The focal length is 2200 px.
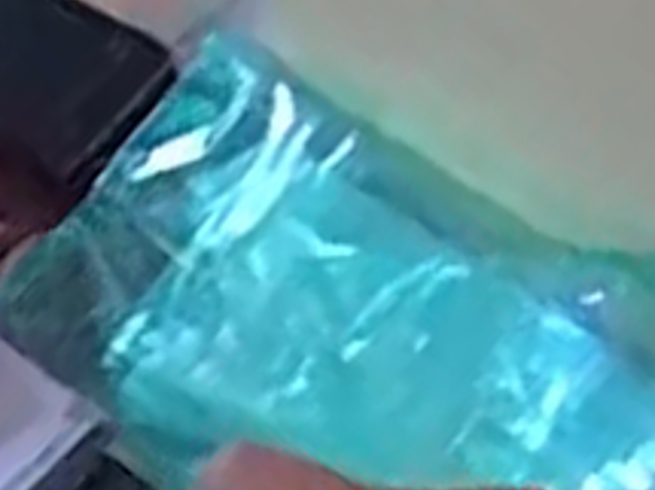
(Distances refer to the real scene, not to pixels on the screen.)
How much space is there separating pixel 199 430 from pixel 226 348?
0.03m

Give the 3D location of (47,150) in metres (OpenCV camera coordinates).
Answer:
(-0.107, -0.036, 0.841)

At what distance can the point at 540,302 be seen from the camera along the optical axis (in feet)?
2.46

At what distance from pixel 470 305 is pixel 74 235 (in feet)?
0.52

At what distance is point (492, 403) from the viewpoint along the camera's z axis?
71.4 centimetres

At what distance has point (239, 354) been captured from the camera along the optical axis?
747 millimetres

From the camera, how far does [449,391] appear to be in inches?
28.10

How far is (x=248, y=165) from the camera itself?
0.79 metres

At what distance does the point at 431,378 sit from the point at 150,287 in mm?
116

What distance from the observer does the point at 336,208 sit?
0.77m

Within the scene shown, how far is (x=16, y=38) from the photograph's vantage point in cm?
85.7

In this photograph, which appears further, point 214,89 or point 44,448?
point 214,89

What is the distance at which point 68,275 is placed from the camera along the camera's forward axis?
2.598ft

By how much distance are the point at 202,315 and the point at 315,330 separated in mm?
43

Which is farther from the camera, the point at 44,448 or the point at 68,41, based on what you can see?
the point at 68,41

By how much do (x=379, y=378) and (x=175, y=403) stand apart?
7.2 centimetres

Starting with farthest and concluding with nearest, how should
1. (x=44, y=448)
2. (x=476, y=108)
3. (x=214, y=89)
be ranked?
(x=214, y=89), (x=476, y=108), (x=44, y=448)

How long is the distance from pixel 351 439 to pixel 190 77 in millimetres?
174

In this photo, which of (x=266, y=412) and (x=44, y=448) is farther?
(x=266, y=412)

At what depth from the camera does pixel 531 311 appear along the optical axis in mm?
749

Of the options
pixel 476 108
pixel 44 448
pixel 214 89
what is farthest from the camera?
pixel 214 89

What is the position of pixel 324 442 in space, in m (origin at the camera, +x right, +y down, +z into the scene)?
(-0.001, 0.065, 0.723)

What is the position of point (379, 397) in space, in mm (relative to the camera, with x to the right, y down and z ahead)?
(17, 50, 721)
